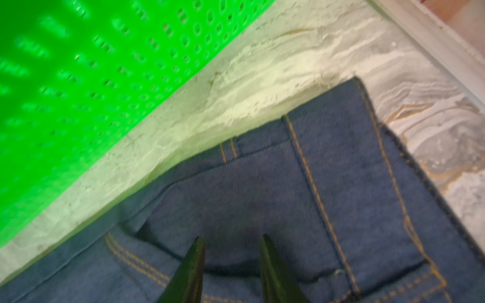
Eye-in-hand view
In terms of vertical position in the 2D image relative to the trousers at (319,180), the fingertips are further down.
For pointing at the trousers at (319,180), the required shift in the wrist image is up.
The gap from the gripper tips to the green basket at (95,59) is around 0.098 m.
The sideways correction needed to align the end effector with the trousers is 0.052 m right.
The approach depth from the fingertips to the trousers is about 0.017 m.
